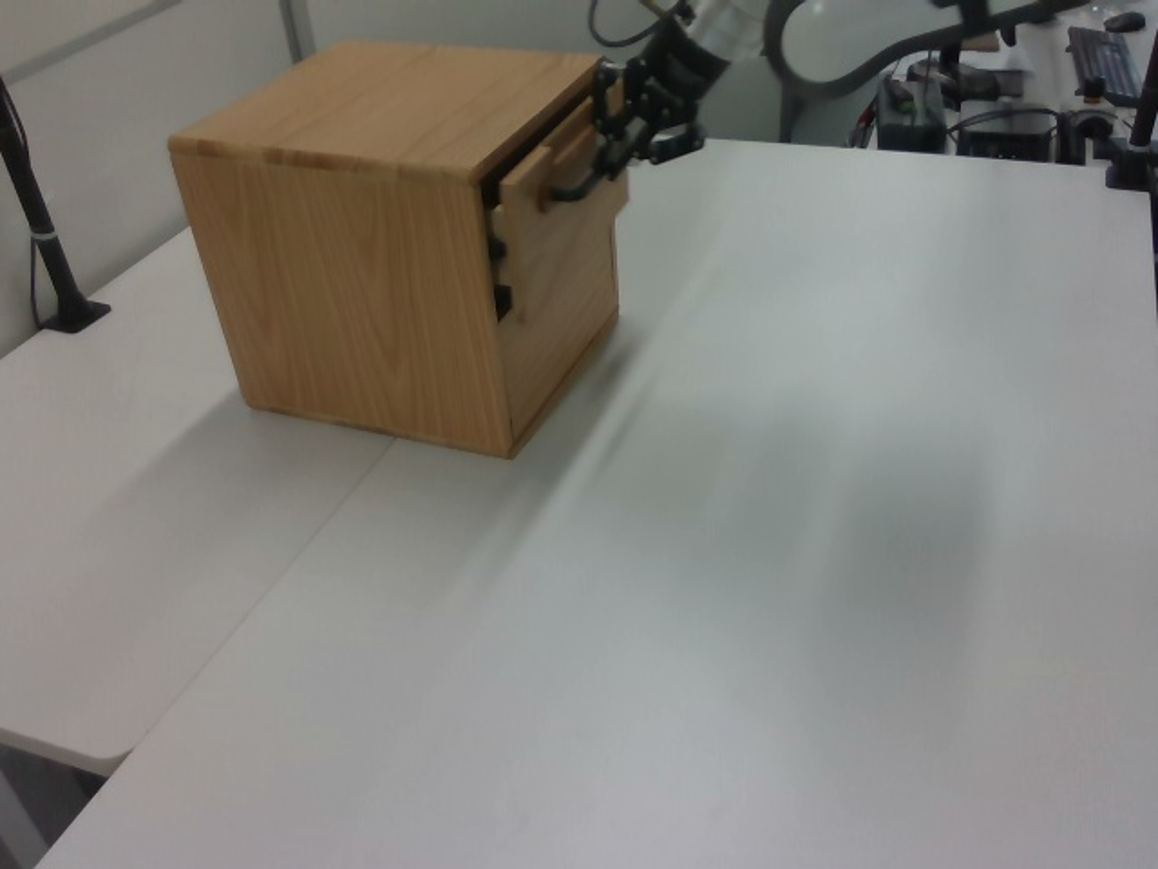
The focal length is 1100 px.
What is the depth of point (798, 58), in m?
0.874
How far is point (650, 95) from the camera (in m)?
1.065
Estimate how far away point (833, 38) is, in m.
0.857
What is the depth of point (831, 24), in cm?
85.3
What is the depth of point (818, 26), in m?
0.856
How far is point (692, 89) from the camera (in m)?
1.030
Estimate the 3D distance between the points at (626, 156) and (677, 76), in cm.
11.7
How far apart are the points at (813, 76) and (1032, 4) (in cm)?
16.5
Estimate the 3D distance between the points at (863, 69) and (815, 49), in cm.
4.3
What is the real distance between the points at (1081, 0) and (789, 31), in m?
0.212
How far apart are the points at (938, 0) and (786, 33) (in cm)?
11.5
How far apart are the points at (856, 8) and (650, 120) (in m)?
0.277
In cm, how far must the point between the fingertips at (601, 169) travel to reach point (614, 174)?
1.9
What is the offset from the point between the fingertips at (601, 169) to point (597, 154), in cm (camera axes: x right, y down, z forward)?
-0.4, -1.0, -2.0
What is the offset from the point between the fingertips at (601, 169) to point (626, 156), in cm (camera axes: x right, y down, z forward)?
2.5, -0.6, -2.8
